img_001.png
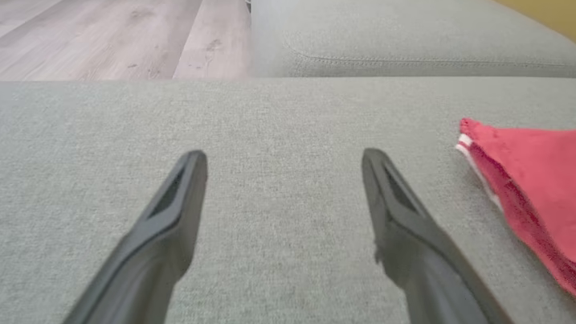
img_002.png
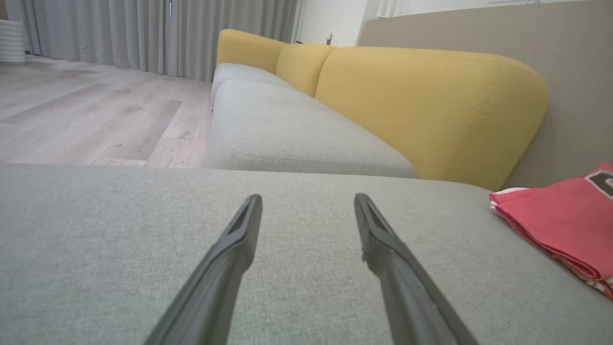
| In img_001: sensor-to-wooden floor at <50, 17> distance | 1686 mm |
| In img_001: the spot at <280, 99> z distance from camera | 341 mm |
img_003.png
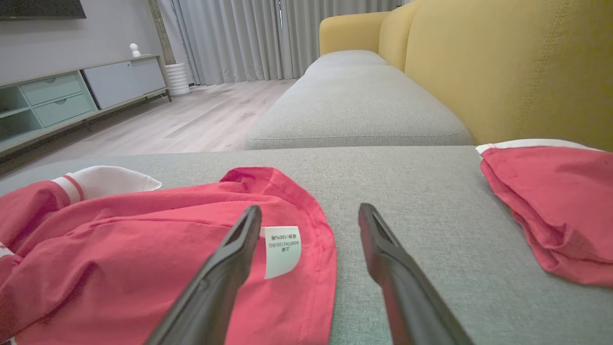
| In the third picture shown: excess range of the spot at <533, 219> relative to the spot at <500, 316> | 50 mm |
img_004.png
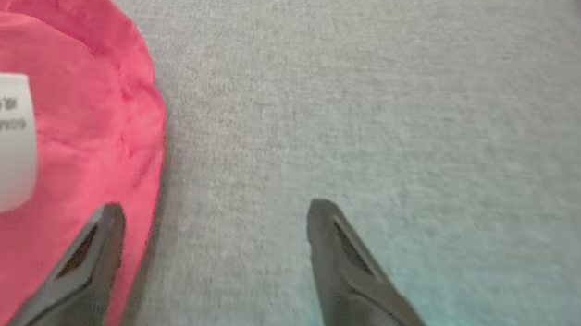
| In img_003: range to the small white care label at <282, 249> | 155 mm |
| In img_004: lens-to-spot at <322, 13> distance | 199 mm |
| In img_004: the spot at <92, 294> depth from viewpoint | 77 mm |
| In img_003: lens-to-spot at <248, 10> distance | 3265 mm |
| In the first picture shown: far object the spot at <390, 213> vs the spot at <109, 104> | the spot at <109, 104> |
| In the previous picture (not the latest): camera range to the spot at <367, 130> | 552 mm |
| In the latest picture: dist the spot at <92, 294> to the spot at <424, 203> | 90 mm |
